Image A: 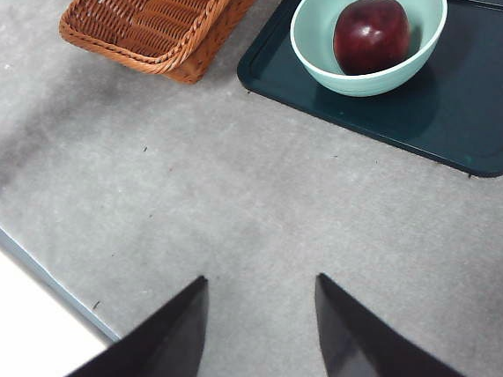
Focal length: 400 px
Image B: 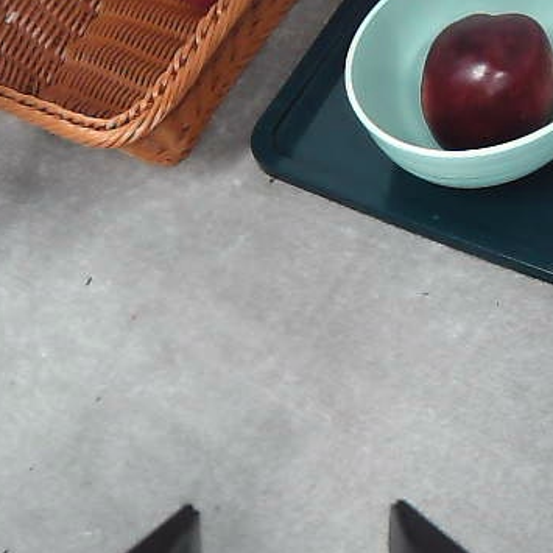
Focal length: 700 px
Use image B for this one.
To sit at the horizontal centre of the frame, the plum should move left.
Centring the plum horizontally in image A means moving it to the left.
